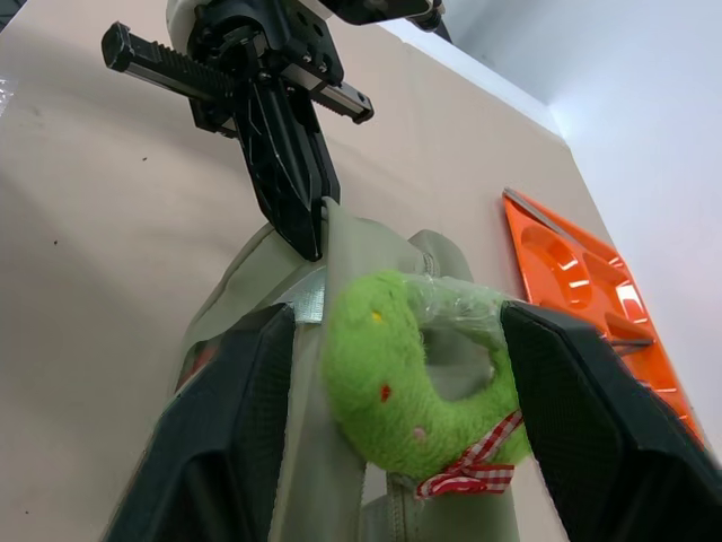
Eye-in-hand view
- Quick one: depth of the keychain located at column 388, row 390? In millimetres, please. Roughly is fine.
- 100 mm.
- Quick one: depth of point column 380, row 375? In millimetres, please. Roughly is fine.
- 99 mm.
- Quick one: depth of point column 188, row 195? In millimetres, please. Roughly is fine.
- 313 mm.
